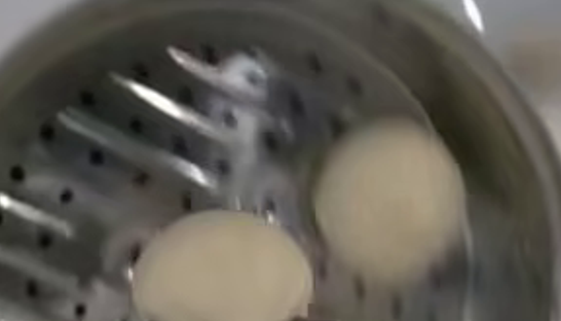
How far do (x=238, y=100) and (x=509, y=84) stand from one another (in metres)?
0.120

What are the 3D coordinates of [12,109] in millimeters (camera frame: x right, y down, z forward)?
(-119, -23, 273)

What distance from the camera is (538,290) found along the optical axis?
0.308m

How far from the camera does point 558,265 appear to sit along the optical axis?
298 millimetres

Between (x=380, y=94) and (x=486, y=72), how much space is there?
0.061 metres

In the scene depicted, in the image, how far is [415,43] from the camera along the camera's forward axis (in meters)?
0.300

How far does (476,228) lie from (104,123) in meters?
0.192

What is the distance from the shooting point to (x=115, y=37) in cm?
29.3

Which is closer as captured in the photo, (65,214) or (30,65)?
(30,65)

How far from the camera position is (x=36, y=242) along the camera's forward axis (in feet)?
0.936

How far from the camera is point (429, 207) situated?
306mm

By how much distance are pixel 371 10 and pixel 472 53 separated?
46 mm

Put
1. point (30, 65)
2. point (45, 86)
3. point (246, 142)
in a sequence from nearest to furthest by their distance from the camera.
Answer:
point (30, 65) < point (45, 86) < point (246, 142)

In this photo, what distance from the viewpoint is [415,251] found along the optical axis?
309 millimetres

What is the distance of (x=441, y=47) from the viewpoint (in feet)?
0.955

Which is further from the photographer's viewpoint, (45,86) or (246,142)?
(246,142)

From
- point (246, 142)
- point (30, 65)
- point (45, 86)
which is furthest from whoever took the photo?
point (246, 142)

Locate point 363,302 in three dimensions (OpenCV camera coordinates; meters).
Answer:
(0.042, 0.074, 0.337)

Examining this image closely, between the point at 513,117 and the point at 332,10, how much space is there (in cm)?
9.2

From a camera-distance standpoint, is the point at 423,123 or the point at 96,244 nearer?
the point at 96,244

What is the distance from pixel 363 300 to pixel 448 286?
0.047m

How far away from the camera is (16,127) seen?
0.276 meters

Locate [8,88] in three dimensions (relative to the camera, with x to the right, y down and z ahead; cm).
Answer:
(-10.8, -2.9, 24.4)
